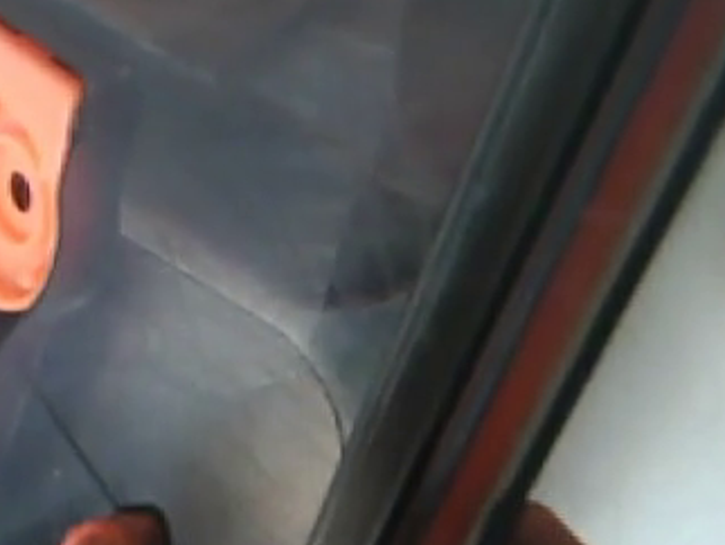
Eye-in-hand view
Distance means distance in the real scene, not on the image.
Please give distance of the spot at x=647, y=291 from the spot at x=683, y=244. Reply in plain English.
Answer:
Looks like 0.9 cm.
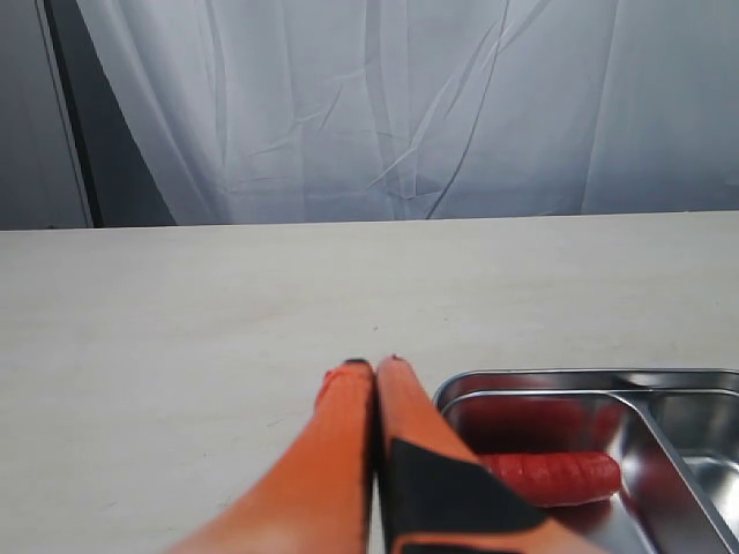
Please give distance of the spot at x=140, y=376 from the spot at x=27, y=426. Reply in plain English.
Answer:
Looks like 7.7 cm.
